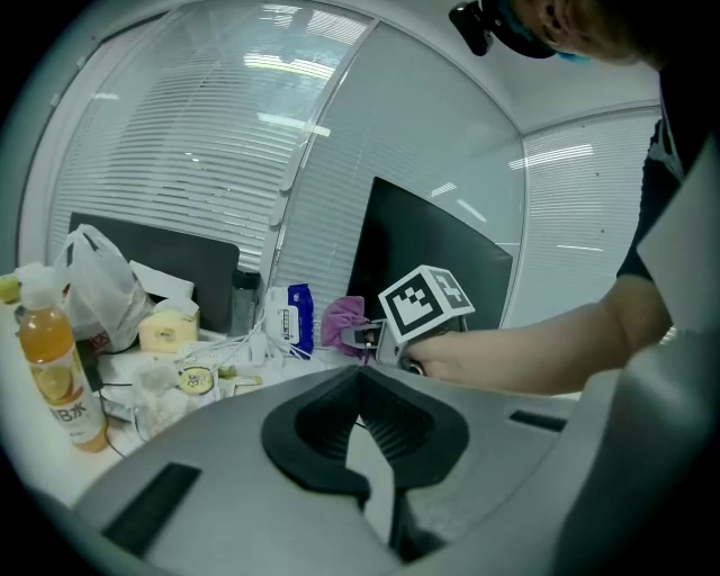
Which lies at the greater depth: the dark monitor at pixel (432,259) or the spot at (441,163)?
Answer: The spot at (441,163)
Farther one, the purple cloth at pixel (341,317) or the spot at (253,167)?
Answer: The spot at (253,167)
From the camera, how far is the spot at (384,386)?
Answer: 80 mm
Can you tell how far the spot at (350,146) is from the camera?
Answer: 432 mm
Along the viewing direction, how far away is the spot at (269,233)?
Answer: 393 mm
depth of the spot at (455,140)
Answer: 551 mm
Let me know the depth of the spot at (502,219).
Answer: 730 mm
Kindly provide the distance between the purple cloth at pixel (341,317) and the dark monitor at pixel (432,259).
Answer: 257 mm
